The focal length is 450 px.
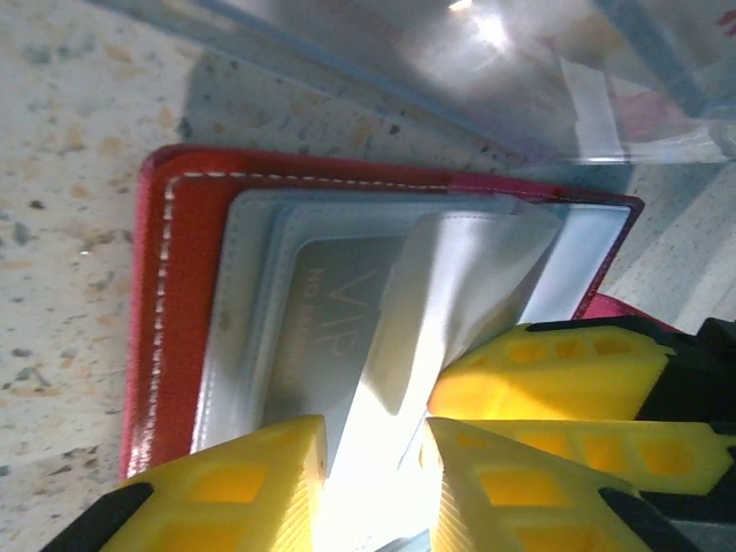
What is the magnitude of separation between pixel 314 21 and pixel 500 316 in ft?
0.33

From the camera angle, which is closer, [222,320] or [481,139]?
[222,320]

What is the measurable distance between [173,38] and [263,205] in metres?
0.02

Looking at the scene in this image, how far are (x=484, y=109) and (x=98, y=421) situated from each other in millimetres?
92

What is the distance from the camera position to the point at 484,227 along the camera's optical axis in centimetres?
10.5

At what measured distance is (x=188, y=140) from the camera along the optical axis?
6.1 centimetres

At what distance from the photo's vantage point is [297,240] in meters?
0.07

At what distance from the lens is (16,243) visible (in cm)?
5.5

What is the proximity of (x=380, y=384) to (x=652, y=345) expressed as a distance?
3.05 inches

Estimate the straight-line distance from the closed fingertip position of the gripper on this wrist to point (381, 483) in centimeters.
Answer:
6.0

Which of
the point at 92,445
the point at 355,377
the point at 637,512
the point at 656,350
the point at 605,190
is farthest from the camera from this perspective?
the point at 605,190

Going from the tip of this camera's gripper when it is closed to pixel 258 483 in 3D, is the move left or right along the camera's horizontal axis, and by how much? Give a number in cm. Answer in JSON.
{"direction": "left", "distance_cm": 1.8}

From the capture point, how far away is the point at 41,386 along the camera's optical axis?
0.219ft

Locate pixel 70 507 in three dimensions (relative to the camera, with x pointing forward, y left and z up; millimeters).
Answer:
(82, 55, -43)

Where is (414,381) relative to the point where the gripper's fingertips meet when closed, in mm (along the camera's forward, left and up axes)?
(28, -11, 6)

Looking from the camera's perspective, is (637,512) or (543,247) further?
(543,247)

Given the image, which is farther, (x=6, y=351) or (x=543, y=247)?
(x=543, y=247)

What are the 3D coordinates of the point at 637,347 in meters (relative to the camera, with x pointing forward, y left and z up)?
(0.123, -0.075, -0.020)

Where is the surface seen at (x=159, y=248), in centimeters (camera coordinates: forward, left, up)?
(6.0, 2.8, 0.4)

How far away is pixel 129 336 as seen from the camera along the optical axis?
0.07 meters

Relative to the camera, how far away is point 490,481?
6.9 centimetres

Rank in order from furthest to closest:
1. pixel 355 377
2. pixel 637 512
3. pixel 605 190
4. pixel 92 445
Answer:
pixel 605 190
pixel 355 377
pixel 92 445
pixel 637 512

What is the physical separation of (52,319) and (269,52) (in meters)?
0.05

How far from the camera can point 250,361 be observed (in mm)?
76

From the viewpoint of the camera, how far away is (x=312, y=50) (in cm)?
6.5

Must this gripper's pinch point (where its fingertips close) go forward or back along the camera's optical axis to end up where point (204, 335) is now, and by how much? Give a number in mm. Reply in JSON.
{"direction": "back", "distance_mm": 22}

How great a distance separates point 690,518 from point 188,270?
9.5 centimetres
